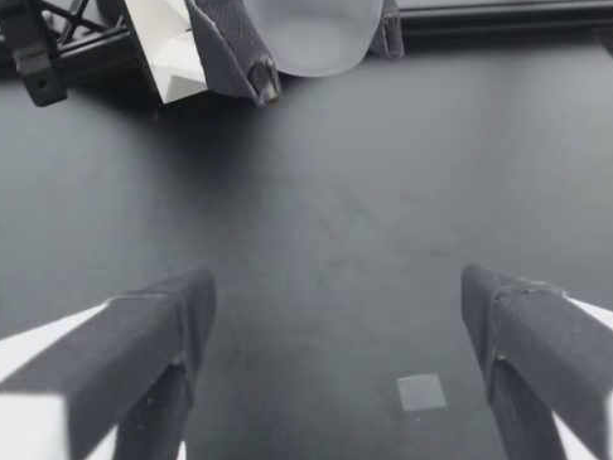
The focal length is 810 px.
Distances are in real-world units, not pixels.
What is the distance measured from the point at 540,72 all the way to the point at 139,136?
0.275 meters

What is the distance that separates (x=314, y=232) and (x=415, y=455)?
0.147 m

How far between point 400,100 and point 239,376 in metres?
0.247

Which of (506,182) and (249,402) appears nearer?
(249,402)

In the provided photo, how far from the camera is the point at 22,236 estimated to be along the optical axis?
436mm

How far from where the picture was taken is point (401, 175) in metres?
0.467

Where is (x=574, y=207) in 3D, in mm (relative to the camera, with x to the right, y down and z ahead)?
(149, -13, 439)

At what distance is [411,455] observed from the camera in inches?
12.69

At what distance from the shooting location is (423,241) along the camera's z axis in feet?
1.386

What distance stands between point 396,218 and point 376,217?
11 mm

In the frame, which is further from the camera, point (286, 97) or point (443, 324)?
point (286, 97)

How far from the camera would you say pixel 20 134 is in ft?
1.685

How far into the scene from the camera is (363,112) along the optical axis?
1.708 feet

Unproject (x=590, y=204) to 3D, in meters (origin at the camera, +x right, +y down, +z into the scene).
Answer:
(0.158, -0.014, 0.441)

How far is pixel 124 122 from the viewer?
1.709 ft

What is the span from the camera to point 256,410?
0.343 metres

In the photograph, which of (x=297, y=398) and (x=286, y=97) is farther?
(x=286, y=97)

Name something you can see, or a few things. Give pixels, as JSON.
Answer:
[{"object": "cup", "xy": [310, 4]}]
